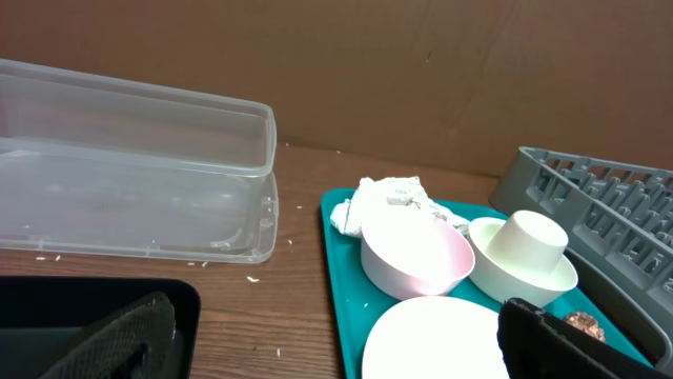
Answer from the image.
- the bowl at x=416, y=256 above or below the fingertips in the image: above
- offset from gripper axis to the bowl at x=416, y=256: right by 8.8 cm; down by 15.7 cm
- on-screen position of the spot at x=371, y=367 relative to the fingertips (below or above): below
